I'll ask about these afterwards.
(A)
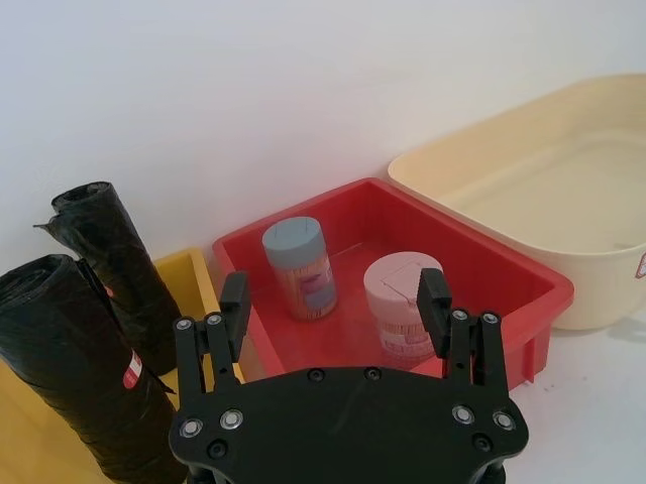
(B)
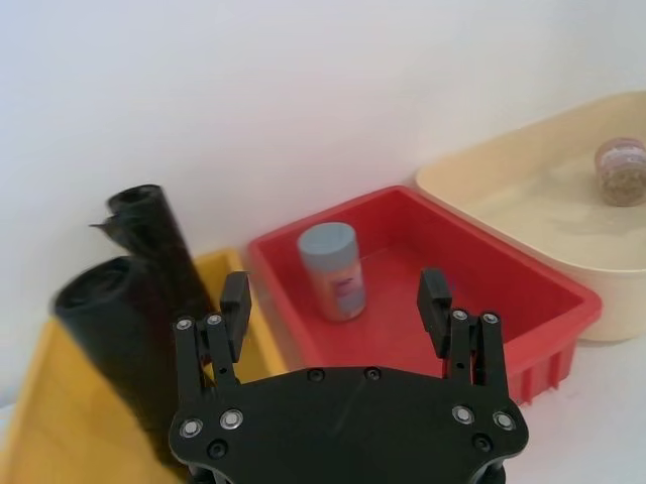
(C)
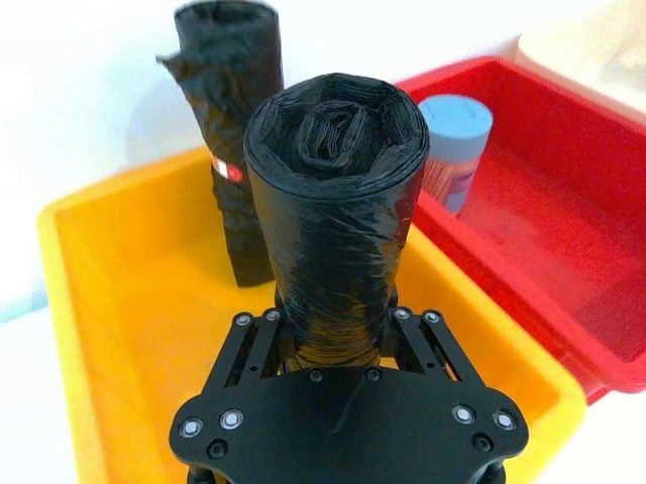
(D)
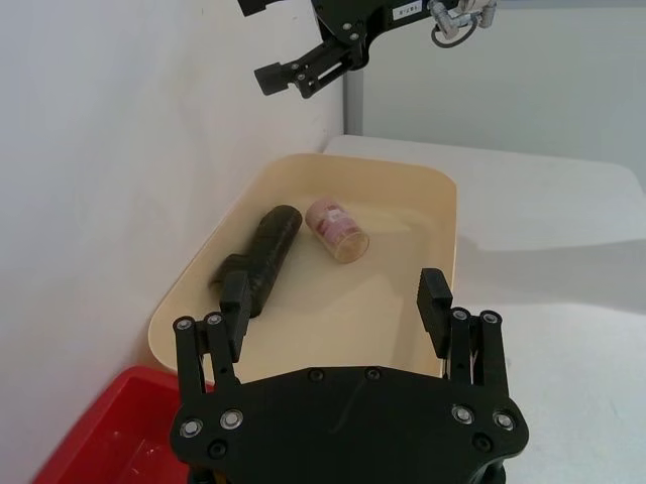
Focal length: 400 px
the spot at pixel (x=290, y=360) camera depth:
15.5 in
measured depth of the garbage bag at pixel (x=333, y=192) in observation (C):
3.3 in
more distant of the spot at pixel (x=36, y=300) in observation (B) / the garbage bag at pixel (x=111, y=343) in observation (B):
the spot at pixel (x=36, y=300) in observation (B)
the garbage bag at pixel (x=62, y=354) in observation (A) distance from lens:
7.3 in
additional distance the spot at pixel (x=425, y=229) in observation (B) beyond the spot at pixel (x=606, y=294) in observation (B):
4.7 in
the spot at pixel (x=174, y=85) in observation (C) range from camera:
9.1 in
